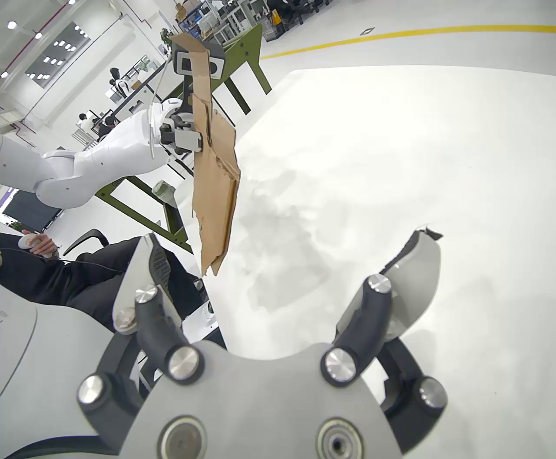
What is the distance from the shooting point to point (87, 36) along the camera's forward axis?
433.7 centimetres

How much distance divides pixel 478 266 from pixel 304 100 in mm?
531

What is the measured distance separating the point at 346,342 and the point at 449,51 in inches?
81.13

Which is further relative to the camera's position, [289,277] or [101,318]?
[101,318]

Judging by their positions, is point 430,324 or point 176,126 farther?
point 176,126

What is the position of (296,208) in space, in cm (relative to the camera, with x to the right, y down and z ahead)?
(5.2, -2.7, 36.9)

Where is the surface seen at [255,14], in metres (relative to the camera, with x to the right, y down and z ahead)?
(-0.190, -4.019, 3.742)

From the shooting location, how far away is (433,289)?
7.2cm

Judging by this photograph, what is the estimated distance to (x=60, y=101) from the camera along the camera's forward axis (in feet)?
14.394

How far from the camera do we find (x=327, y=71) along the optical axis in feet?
1.851

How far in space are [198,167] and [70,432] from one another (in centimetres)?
34.0

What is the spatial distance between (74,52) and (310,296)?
7.262 meters

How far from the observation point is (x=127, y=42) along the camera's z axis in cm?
454.5

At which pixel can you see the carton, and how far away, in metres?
[214,182], 0.199 metres

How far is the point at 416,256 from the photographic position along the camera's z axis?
0.255 feet

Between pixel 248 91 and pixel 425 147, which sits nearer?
pixel 425 147

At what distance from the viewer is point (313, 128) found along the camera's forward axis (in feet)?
1.514

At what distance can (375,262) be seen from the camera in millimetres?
251
